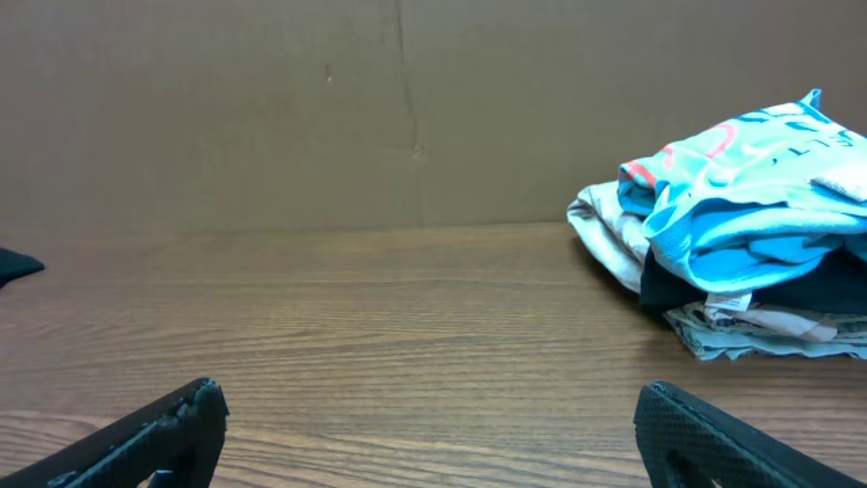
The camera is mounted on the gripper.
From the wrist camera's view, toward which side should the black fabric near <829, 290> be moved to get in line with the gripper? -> Left.
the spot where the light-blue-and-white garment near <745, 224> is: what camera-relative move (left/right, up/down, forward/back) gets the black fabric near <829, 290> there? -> Left 6.1 cm / up 4.4 cm / back 0.7 cm.
